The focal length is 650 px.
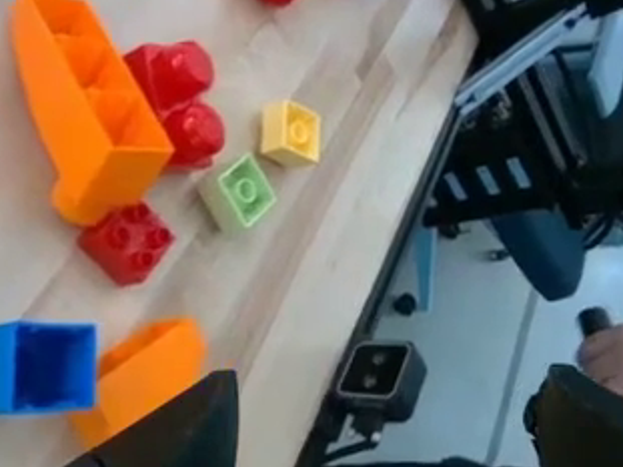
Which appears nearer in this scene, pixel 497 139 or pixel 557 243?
pixel 497 139

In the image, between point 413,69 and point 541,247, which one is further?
point 541,247

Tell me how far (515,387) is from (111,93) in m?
2.49

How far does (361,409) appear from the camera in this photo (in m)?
0.40

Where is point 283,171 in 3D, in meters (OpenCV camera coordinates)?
(-0.018, -0.039, 0.423)

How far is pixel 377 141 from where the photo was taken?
1.683ft

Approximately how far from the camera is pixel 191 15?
1.259 ft

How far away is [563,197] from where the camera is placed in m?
0.79

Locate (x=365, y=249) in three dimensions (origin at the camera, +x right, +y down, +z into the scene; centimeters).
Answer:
(4.0, 1.2, 47.7)

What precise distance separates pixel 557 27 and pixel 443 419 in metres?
1.66

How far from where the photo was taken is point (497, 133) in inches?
29.65

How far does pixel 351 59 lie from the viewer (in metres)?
0.50

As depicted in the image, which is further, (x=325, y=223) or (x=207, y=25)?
(x=325, y=223)

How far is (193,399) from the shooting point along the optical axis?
0.297 feet

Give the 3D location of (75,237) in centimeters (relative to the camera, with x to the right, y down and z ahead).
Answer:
(-11.0, 0.2, 30.6)

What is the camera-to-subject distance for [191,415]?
85mm

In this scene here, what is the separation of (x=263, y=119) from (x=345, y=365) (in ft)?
0.55

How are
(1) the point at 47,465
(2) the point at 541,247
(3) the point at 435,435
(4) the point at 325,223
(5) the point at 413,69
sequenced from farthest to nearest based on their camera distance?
1. (3) the point at 435,435
2. (2) the point at 541,247
3. (5) the point at 413,69
4. (4) the point at 325,223
5. (1) the point at 47,465

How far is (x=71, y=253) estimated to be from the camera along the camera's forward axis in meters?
0.30

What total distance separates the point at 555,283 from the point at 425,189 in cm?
117.9

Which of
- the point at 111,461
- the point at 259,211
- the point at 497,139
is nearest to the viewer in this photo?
the point at 111,461

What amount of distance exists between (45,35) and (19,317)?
0.12m

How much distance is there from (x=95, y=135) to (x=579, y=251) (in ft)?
5.47
